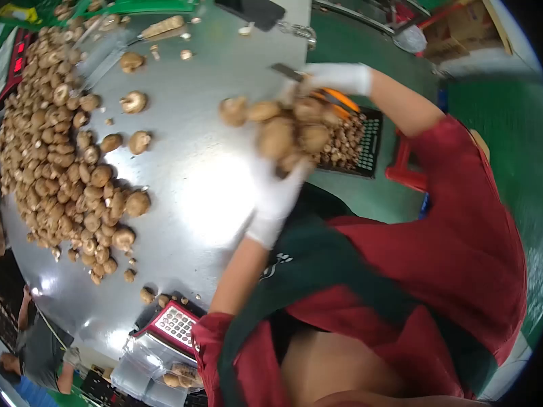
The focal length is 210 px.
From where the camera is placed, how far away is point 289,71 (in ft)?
0.84

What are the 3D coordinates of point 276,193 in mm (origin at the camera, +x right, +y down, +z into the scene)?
(7, -15, 306)

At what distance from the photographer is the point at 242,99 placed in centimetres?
29.9

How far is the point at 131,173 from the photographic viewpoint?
1.177ft

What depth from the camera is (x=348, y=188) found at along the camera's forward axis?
129.6cm

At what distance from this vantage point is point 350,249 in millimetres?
214

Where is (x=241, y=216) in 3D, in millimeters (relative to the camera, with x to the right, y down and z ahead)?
(-57, 24, 397)

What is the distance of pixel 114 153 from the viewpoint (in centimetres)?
34.6

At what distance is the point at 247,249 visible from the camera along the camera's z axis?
31.8 cm

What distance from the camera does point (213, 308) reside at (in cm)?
29.9

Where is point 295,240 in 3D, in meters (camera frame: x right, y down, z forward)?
(0.038, 0.058, 0.320)

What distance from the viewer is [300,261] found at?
11.09 inches
